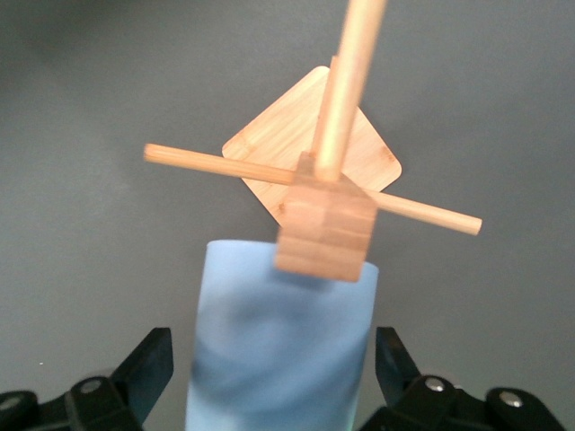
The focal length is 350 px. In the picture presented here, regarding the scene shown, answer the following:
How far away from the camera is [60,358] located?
0.498 m

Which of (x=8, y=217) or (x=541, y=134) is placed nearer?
(x=541, y=134)

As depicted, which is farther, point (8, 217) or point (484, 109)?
point (8, 217)

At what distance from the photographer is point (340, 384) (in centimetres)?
12.9

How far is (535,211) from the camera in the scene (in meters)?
0.432

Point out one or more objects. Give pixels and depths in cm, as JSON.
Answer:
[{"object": "rack post", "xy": [325, 224], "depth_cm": 9.4}, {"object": "cup", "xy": [279, 340], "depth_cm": 12.4}]

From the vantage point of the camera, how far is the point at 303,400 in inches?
4.94

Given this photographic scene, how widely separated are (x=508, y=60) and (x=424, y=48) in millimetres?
99

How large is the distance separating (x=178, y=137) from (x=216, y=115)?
0.181 feet

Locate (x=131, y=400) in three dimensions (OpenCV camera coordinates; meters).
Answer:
(-0.054, 0.062, 0.116)

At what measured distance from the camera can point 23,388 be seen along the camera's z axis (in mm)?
509

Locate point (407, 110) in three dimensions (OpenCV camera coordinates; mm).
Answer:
(140, -127, 414)

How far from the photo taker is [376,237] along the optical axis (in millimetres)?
446

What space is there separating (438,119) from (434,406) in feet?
1.269

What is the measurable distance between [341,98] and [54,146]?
1.508ft

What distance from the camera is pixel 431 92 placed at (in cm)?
40.8

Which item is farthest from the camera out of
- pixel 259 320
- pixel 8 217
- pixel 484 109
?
pixel 8 217

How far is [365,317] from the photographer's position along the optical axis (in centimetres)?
13.4
